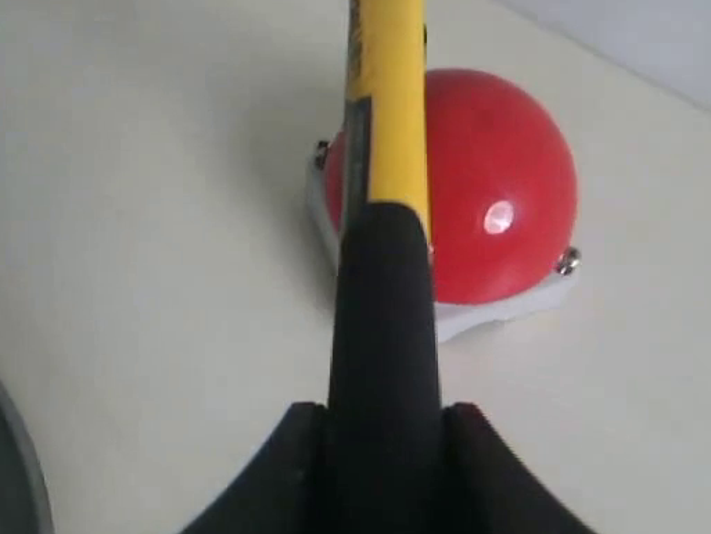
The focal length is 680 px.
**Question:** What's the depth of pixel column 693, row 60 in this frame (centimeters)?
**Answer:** 32.3 centimeters

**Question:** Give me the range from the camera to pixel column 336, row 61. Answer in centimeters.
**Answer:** 33.3 centimeters

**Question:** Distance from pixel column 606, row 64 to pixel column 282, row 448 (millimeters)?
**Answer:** 326 millimeters

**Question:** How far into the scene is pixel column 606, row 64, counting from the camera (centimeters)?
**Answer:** 35.4 centimeters

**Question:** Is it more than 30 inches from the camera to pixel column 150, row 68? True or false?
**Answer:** false

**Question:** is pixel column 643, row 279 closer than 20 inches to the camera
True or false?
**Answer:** true

